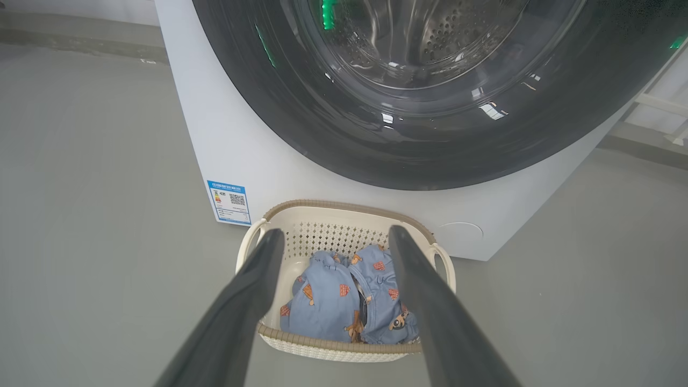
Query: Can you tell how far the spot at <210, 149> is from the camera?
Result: 41.6 cm
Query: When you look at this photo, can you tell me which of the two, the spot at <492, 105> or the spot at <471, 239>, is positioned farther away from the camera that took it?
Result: The spot at <471, 239>
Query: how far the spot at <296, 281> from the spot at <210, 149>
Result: 25.5 cm
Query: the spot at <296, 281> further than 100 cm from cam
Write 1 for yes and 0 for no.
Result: 0
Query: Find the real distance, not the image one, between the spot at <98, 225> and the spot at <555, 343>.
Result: 90.4 cm
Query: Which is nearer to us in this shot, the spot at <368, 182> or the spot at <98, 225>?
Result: The spot at <368, 182>
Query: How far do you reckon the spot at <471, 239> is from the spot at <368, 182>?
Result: 26.6 cm
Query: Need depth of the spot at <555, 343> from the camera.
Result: 47.6 cm
